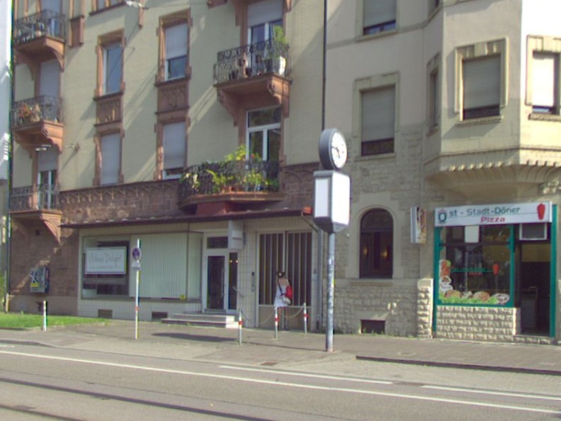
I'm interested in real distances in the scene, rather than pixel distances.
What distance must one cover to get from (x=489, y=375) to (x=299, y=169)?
10324mm

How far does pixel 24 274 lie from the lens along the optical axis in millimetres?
31407

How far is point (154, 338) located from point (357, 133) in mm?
8357

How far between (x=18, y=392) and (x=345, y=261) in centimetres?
1350

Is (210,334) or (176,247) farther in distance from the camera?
(176,247)

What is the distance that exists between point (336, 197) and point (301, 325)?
277 inches

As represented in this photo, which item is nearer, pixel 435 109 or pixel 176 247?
pixel 435 109

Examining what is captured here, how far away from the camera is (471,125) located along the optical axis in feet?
62.6

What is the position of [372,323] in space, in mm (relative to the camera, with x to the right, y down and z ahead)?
(2634, 3183, 21454)

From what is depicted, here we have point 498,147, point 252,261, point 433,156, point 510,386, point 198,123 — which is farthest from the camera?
point 198,123

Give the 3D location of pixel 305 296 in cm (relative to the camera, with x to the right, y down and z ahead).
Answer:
(75, 260, 2313)

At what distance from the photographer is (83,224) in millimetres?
29308

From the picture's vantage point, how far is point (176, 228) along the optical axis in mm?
26237

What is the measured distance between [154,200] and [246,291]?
538 centimetres

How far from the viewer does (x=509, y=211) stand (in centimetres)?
1922

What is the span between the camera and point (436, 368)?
1548cm

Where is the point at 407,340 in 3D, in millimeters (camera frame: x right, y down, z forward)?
(3474, 3453, 20331)

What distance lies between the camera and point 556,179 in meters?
18.7

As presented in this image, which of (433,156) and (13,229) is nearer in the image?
(433,156)

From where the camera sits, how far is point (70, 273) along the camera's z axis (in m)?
29.6

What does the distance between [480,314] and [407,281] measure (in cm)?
225

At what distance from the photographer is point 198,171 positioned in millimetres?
24745

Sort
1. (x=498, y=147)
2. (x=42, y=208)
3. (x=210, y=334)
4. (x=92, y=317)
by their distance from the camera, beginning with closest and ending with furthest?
(x=498, y=147) < (x=210, y=334) < (x=92, y=317) < (x=42, y=208)
